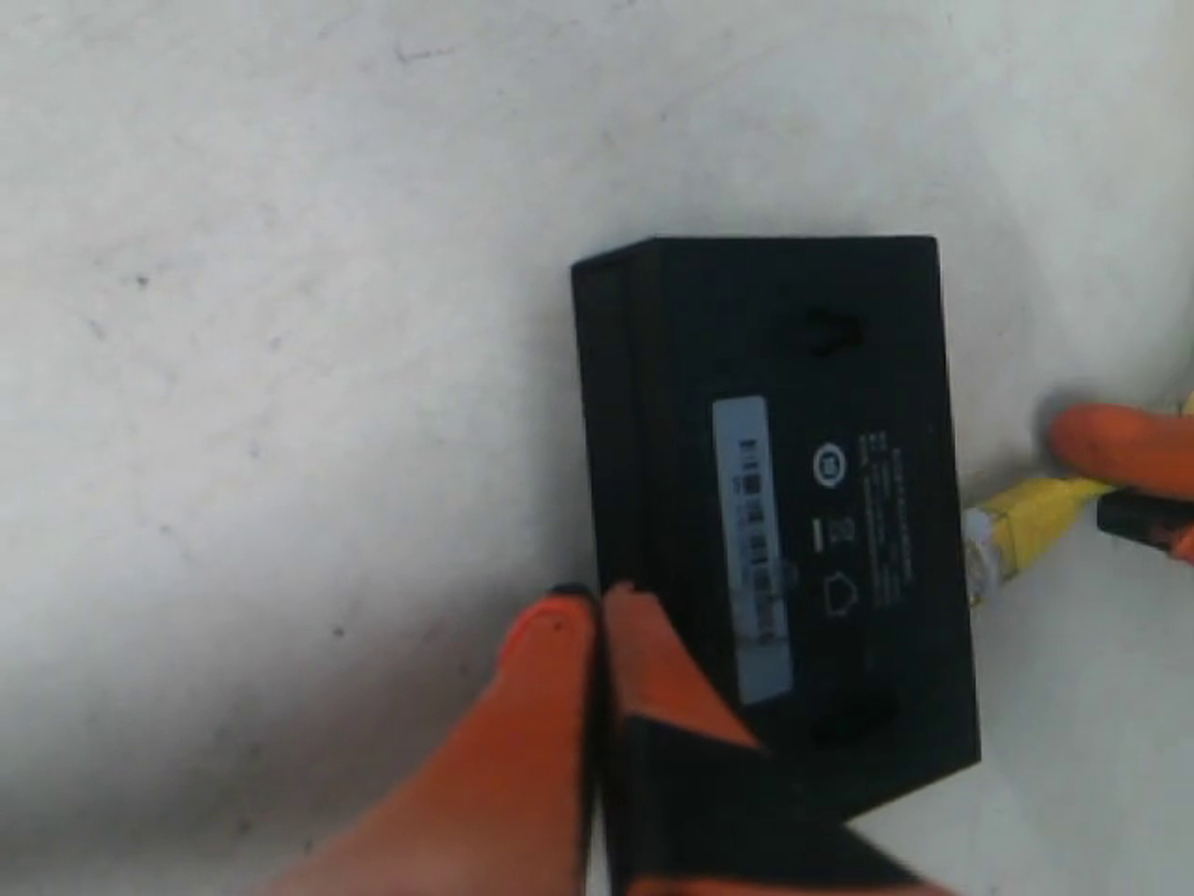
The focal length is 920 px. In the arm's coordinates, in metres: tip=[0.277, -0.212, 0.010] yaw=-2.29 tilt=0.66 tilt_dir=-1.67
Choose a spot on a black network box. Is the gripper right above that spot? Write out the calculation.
Black network box: at (765, 378)
Going straight down, the gripper lands at: (554, 630)
Error right in the image ≈ 0.021 m
Error up in the image ≈ 0.035 m
Image right, in the arm's axes = (cos(yaw), sin(yaw)) = (cos(-2.29), sin(-2.29)) = (-0.659, -0.752)
Image up, in the arm's axes = (-sin(yaw), cos(yaw)) = (0.752, -0.659)
Move = error right * image right + error up * image up = 0.021 * (-0.659, -0.752) + 0.035 * (0.752, -0.659) = (0.012, -0.039) m
Target = tip + move = (0.277, -0.212) + (0.012, -0.039) = (0.289, -0.251) m
Distance to move = sqrt(0.012^2 + (-0.039)^2) = 0.041 m
Lined up (within 0.02 m)? 0.041 >= 0.02, so no
